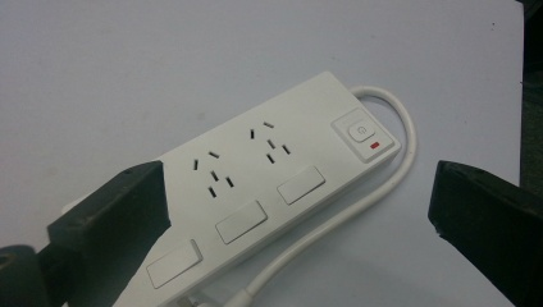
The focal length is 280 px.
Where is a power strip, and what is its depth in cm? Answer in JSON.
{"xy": [264, 169], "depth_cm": 18.6}
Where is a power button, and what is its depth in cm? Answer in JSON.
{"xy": [360, 131], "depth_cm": 19.5}
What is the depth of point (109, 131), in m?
0.23
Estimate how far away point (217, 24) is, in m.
0.29
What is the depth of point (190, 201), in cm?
17.6
